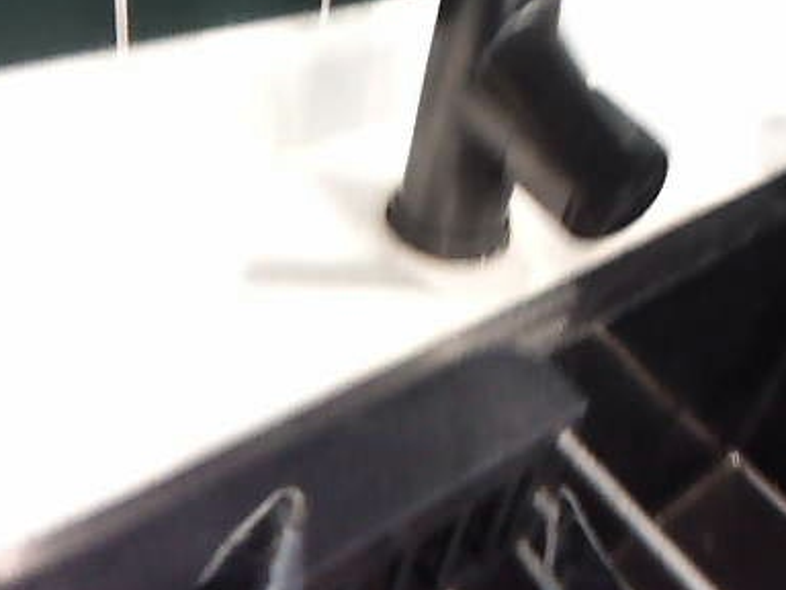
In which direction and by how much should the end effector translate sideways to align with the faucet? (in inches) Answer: right 0.2
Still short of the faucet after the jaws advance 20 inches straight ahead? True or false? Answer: False
